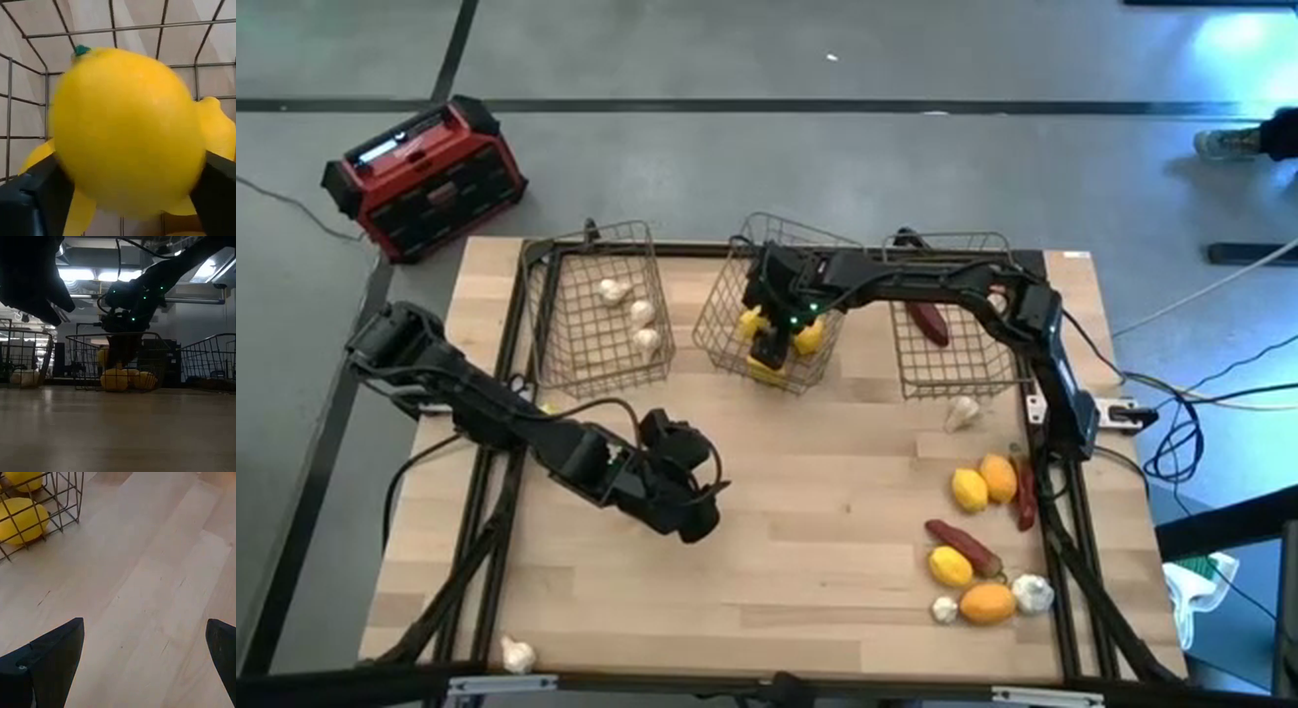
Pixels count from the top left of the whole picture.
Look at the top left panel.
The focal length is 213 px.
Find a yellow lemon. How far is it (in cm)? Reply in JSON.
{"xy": [126, 131], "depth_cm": 7.0}
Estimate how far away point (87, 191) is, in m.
0.082
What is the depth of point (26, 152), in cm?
16.3
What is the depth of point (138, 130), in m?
0.070
